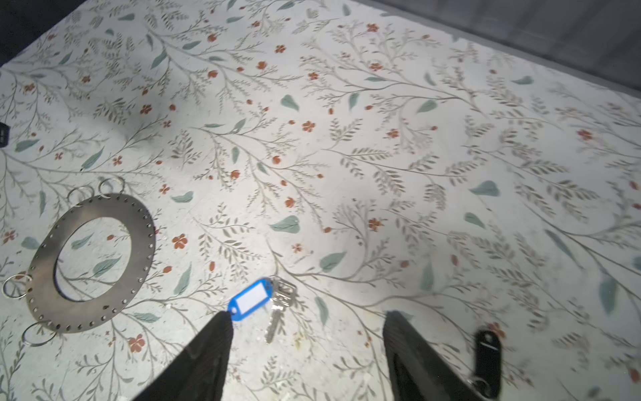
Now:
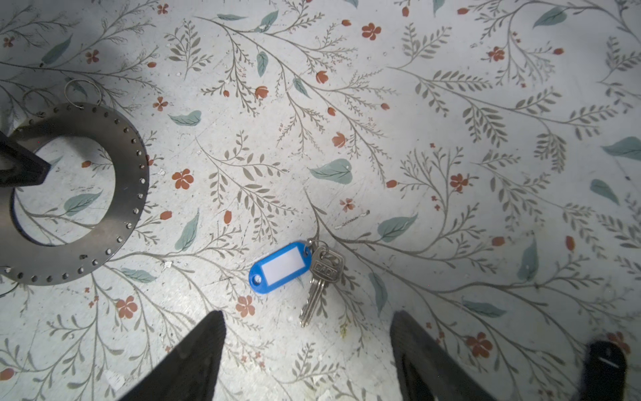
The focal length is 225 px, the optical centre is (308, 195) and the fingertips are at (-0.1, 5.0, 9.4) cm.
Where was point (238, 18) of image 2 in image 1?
[218, 126]
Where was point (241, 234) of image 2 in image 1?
[222, 277]
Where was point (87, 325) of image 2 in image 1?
[106, 361]
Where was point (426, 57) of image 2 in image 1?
[346, 140]
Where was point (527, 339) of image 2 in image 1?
[431, 335]
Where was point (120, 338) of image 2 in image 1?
[131, 368]
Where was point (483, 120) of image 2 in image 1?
[387, 178]
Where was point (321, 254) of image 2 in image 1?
[279, 286]
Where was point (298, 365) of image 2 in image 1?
[265, 375]
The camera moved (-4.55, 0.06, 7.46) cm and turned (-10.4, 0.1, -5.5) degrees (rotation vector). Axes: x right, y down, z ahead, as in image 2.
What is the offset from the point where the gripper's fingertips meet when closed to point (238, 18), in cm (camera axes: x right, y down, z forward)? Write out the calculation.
Match in image 1: (218, 126)
Lens distortion: small, but non-square pixels can throw off triangulation
Depth ≈ 20.7 cm
Right of the camera ≈ -6.5 cm
Down from the camera ≈ -15.2 cm
Offset = (right, down, depth) - fingertips = (-6.5, -15.2, 20.7) - (-0.1, 5.0, 9.4) = (-6.4, -20.2, 11.3) cm
If I closed now, would that point be between the fingertips? no
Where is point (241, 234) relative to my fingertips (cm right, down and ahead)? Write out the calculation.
Match in image 1: (222, 277)
Lens distortion: small
Corrected for the turn = (222, 277) rotated by (10.4, -0.1, 5.5) degrees = (220, 225)
Parallax in x = 220 - 241 = -21 px
Pixels from centre = 220 - 308 = -88 px
Depth = (focal length × move right - pixels from centre × move ahead) / parallax = (225 × (-4.55) - (-88) × 7.46) / (-21) = (-1023.75 - (-656.48)) / (-21) = -367.27 / (-21) = 17.5 cm
Right of the camera ≈ -5.2 cm
Down from the camera ≈ 2.8 cm
Offset = (right, down, depth) - fingertips = (-5.2, 2.8, 17.5) - (-0.1, 5.0, 9.4) = (-5.1, -2.2, 8.1) cm
If I closed now, would that point be between the fingertips? no
